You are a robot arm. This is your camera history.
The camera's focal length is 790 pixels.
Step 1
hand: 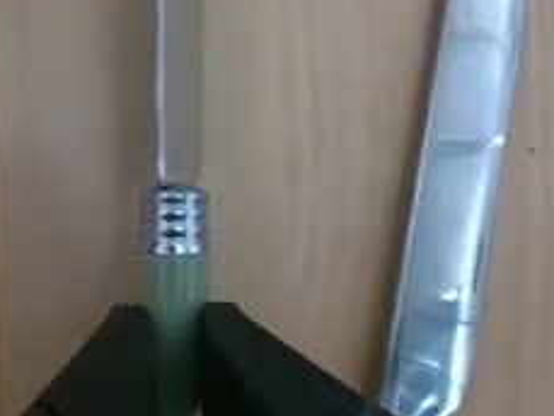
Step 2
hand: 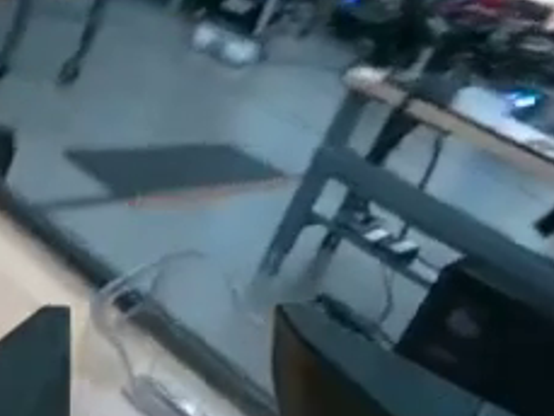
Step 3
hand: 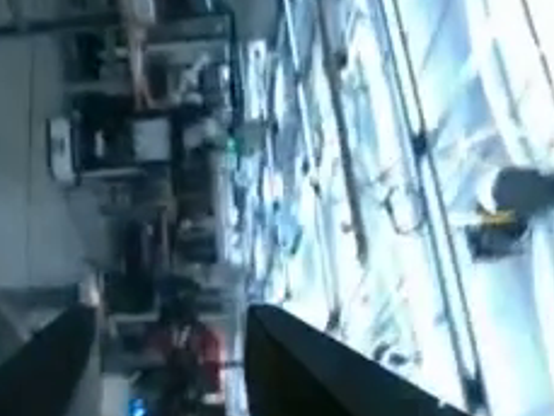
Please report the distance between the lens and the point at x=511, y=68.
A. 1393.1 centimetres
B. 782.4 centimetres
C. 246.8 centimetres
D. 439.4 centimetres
D
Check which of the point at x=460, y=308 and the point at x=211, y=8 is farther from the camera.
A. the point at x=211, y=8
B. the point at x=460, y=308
A
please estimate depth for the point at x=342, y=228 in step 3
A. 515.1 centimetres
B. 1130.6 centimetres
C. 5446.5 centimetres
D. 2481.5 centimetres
A
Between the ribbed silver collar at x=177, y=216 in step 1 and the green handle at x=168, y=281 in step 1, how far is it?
1.0 centimetres
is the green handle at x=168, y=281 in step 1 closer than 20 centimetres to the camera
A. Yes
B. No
A
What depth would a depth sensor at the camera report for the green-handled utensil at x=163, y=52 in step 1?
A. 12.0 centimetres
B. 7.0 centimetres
A
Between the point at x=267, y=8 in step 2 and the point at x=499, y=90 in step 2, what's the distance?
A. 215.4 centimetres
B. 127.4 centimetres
A
